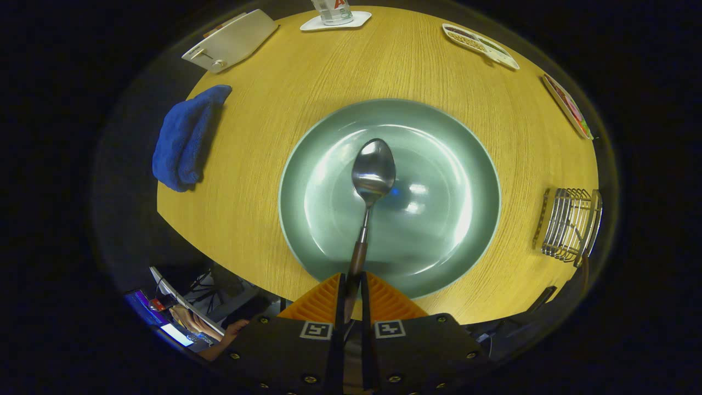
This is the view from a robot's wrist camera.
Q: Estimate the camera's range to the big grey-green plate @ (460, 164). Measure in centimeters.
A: About 15.3 centimeters from the camera.
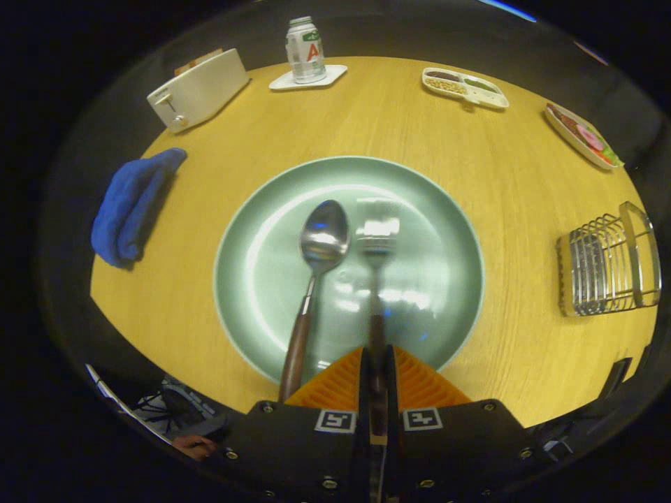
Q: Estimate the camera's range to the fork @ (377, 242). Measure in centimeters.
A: About 18.5 centimeters from the camera.
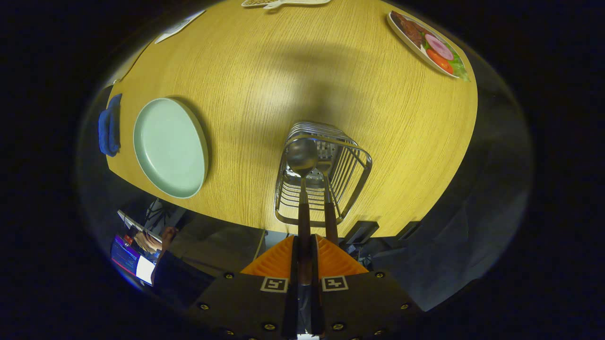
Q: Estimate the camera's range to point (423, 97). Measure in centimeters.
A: About 16.7 centimeters from the camera.
